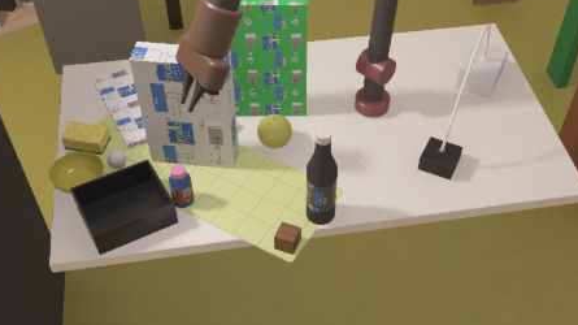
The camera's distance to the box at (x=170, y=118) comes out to five feet.
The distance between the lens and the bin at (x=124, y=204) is five feet.
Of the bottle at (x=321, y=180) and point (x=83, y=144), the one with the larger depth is point (x=83, y=144).
